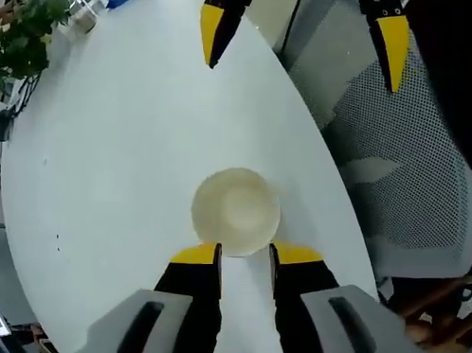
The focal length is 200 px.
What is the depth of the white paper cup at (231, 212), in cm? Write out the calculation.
Actual size ≈ 7.5 cm
Opposite edges: (191, 212), (280, 212)
Size in pixels = 280 − 191 = 89 px
Distance from the camera = focal length × actual size ÷ size in pixels = 200 × 7.5 ÷ 89 = 16.9 cm
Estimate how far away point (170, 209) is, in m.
0.277
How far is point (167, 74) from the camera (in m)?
0.331
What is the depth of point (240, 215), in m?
0.168
